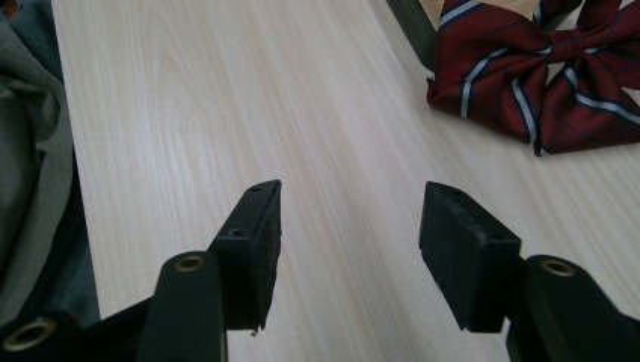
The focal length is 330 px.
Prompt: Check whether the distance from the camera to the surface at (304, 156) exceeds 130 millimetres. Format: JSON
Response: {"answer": true}

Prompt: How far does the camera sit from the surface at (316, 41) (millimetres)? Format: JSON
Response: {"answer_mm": 225}

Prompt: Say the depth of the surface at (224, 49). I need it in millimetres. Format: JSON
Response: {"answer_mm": 225}

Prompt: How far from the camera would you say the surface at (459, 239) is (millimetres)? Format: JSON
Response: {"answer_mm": 81}

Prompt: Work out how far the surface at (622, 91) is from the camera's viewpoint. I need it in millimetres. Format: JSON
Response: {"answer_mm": 177}

